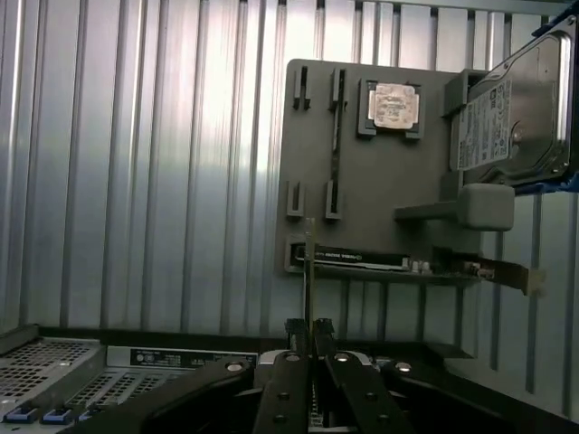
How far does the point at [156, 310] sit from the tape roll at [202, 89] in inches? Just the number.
Not in frame
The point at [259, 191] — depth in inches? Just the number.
14.1
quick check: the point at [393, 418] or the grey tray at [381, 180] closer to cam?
point at [393, 418]
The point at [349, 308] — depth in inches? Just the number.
14.3
